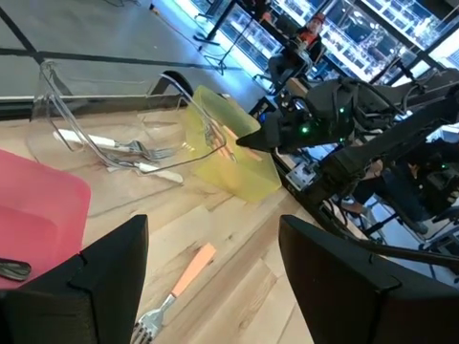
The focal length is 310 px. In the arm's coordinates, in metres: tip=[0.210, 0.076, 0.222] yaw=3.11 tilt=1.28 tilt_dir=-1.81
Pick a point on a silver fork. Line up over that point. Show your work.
Silver fork: pixel (147, 328)
Spot straight below the gripper: below the picture
Error right in the picture ≈ 0.098 m
Error up in the picture ≈ 0.072 m
Picture right, in the arm's axes = (cos(yaw), sin(yaw)) = (cos(3.11), sin(3.11)) = (-1.000, 0.032)
Picture up, in the arm's axes = (-sin(yaw), cos(yaw)) = (-0.032, -1.000)
Move = error right · picture right + error up · picture up = 0.098 · (-1.000, 0.032) + 0.072 · (-0.032, -1.000) = (-0.100, -0.069) m
New position = tip + move = (0.210, 0.076) + (-0.100, -0.069) = (0.110, 0.007) m
Length of the move = √((-0.100)² + (-0.069)²) = 0.121 m
Lined up before moving (within 0.02 m)? 0.121 ≥ 0.02, so no
